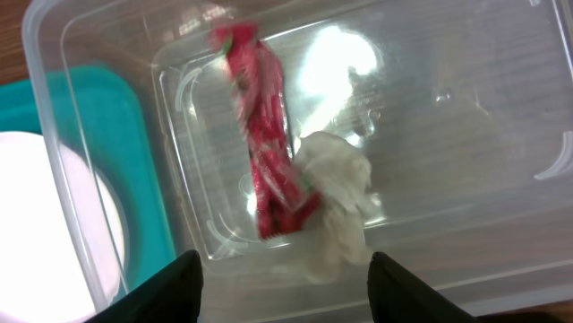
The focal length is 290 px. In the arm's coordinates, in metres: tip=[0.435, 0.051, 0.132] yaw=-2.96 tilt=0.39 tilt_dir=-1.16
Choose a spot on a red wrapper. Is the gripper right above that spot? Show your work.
Red wrapper: pixel (287, 197)
Where the gripper would land: (300, 197)
Offset right in the picture ~ -0.010 m
Offset up in the picture ~ 0.000 m
Picture right, in the arm's axes = (cos(yaw), sin(yaw)) = (cos(-2.96), sin(-2.96)) = (-0.984, -0.181)
Picture up, in the arm's axes = (-sin(yaw), cos(yaw)) = (0.181, -0.984)
Move = offset right * picture right + offset up * picture up = -0.010 * (-0.984, -0.181) + 0.000 * (0.181, -0.984) = (0.010, 0.002) m
New position = tip + move = (0.435, 0.051) + (0.010, 0.002) = (0.445, 0.053) m
Length of the move = sqrt(0.010**2 + 0.002**2) = 0.010 m
Lined up (within 0.02 m)? 0.010 < 0.02, so yes
